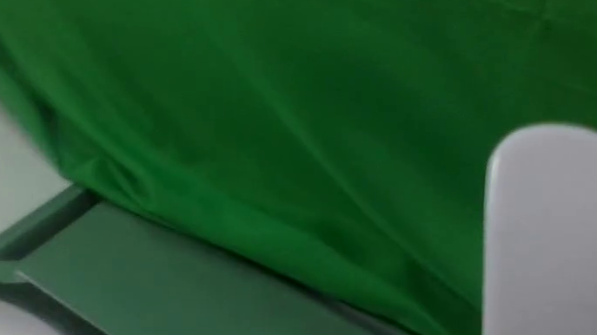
At what distance from the camera does point column 95, row 279 appear? No need to be exact.
363 mm

Assess if point column 354, row 31 is at a larger distance from the camera than point column 208, row 126. True or false?
false

Please report the distance between the lens and point column 368, row 198. No need to be exact.
356 mm

Tell me how far into the scene point column 421, row 180 sits, measured from the camera. No need to be exact.
343 mm

Not the pixel distance, the real one: how far is point column 69, row 49 from point column 208, row 126? No need to be exact.
96 mm

Point column 95, row 279 is how far from point column 368, row 198? No need to be exact.
133 mm

Check the photo: how much farther is point column 69, row 49 than point column 323, row 89? No need to be exact.
79 mm

Calculate the distance from point column 354, row 31 to point column 421, row 180. No need to be exact.
69 mm

